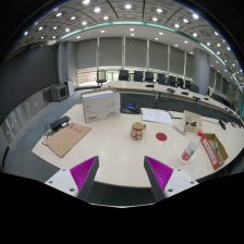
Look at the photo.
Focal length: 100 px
nearer of the pale table at pixel [120, 152] and the small bottle at pixel [190, 149]:
the small bottle
camera depth of the brown cup at pixel [137, 131]:
0.58 meters
camera proximity the point at [170, 88] vs the point at [176, 64]:
the point at [170, 88]
est. distance the brown cup at pixel [137, 131] to the pale table at pixel [120, 152]:
0.17 meters
closer: the point at [96, 117] or the point at [69, 165]:
the point at [69, 165]
